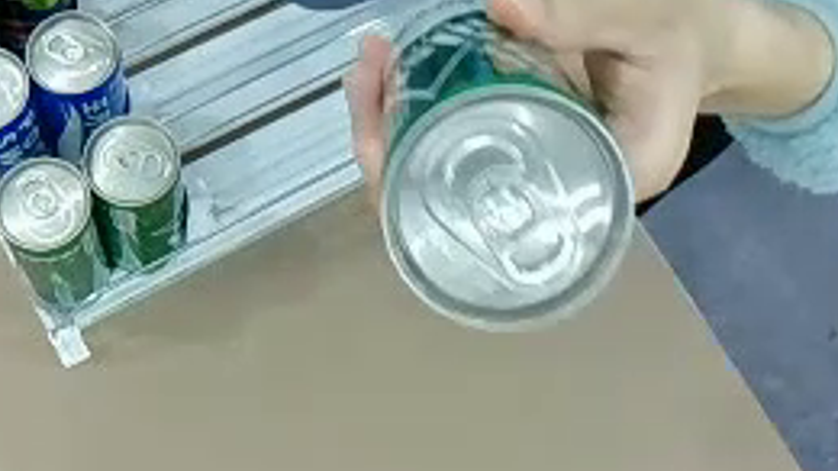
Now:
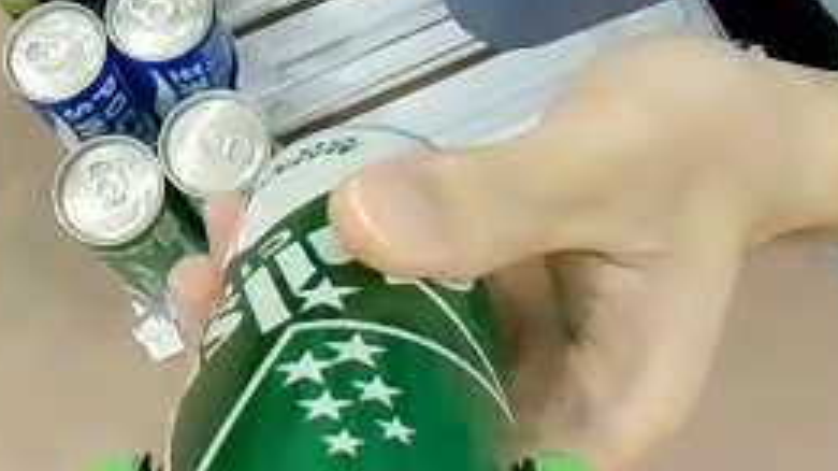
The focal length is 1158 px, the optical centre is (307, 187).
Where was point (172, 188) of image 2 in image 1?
[97, 200]
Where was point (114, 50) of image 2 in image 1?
[35, 86]
